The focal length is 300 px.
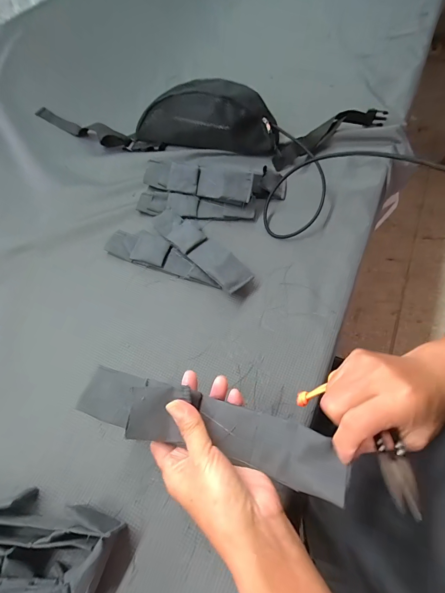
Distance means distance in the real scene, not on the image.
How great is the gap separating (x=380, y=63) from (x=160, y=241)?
844 mm

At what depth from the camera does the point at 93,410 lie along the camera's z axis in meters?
0.263

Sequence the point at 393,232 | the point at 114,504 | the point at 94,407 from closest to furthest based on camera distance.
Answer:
the point at 94,407, the point at 114,504, the point at 393,232

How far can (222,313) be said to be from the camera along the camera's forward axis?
41.5 cm

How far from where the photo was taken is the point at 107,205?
21.34 inches

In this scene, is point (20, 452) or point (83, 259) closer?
point (20, 452)

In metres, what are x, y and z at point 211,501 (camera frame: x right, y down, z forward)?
(-0.007, 0.136, 0.196)

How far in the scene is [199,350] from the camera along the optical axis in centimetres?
39.9

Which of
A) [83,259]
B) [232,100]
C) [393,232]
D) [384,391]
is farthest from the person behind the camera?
[393,232]

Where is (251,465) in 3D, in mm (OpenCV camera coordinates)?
(23, 134, 235)

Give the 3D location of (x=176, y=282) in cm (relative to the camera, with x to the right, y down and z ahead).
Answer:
(-6.8, -2.1, 44.3)

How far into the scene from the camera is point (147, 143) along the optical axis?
2.043 feet

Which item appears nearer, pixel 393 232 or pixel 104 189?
pixel 104 189

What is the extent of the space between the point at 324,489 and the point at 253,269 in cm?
29.1

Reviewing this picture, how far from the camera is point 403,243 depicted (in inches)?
58.79

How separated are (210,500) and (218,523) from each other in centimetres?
1.3

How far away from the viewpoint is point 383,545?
0.222 m

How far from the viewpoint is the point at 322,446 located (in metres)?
0.222

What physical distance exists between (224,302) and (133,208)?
25.0cm

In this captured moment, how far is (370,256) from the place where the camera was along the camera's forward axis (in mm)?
1434

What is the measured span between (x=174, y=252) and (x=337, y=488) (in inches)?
14.07

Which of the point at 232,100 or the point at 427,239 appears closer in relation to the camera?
the point at 232,100

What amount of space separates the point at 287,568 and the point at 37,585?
0.730 ft
